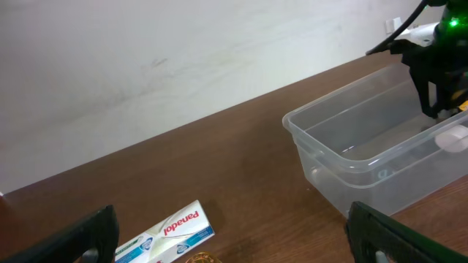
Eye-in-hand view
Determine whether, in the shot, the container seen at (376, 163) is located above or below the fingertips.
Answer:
above
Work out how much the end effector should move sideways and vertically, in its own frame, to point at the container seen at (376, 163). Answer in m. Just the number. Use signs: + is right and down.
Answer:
(0.116, 0.035)
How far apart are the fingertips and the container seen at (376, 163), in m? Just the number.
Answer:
0.152
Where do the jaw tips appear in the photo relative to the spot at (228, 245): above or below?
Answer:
above
